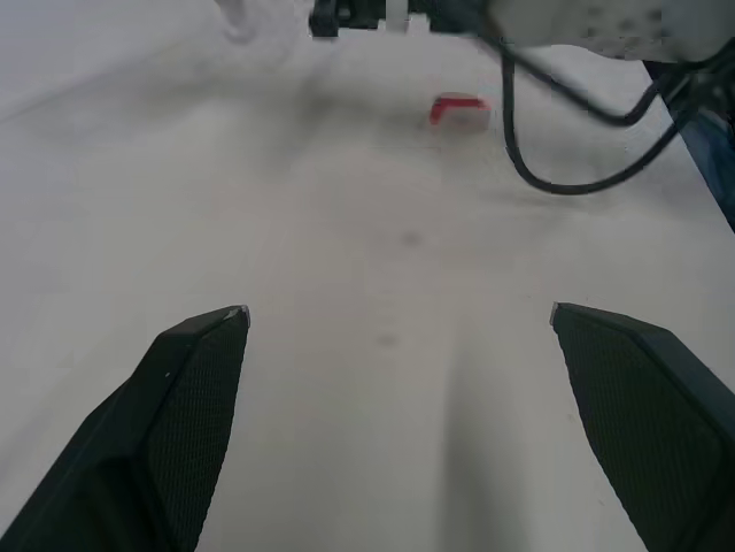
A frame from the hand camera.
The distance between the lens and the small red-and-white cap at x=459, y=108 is 34.0 cm.
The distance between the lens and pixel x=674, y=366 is 6.8 cm.
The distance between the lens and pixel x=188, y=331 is 7.8 cm.
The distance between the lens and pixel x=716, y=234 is 27.6 cm.
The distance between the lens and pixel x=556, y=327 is 10.3 cm.
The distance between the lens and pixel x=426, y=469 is 14.7 cm.
